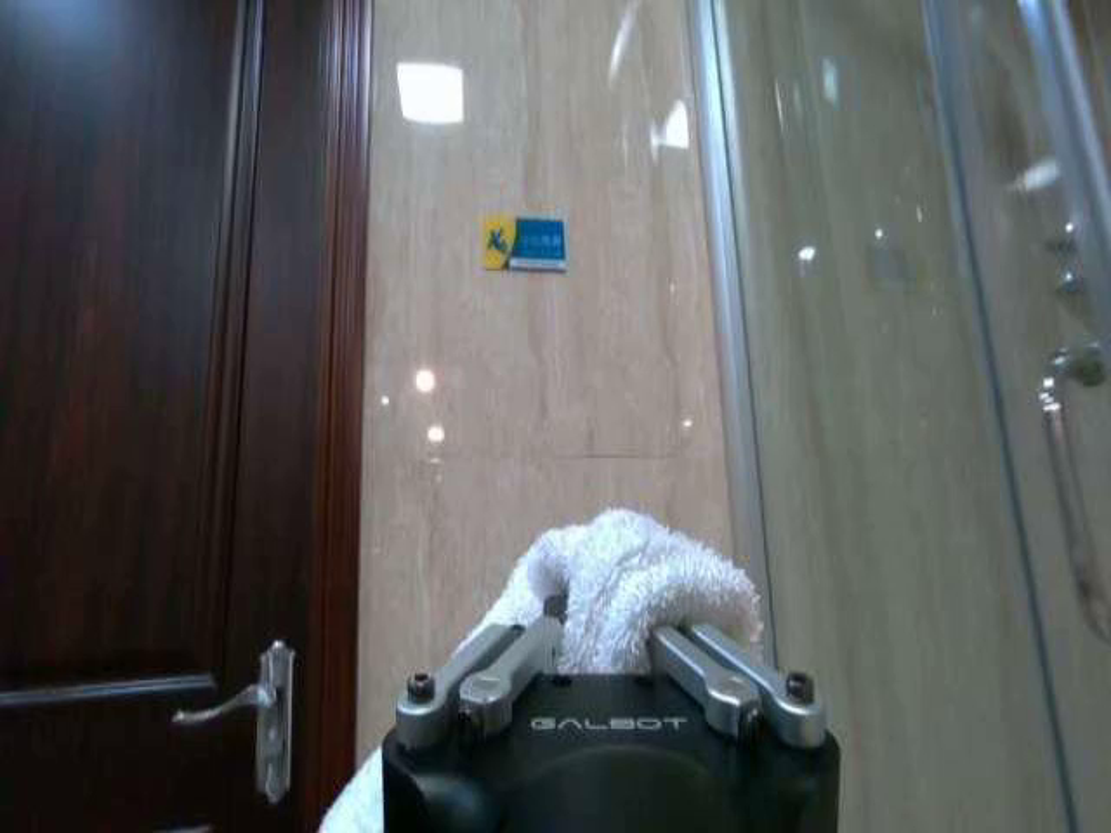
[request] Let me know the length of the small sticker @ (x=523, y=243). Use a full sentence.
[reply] In the real world, the longest dimension of the small sticker @ (x=523, y=243) is about 11.0 centimetres.
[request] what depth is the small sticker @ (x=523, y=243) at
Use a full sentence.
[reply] Along the camera's viewing axis, the small sticker @ (x=523, y=243) is 76.6 centimetres out.
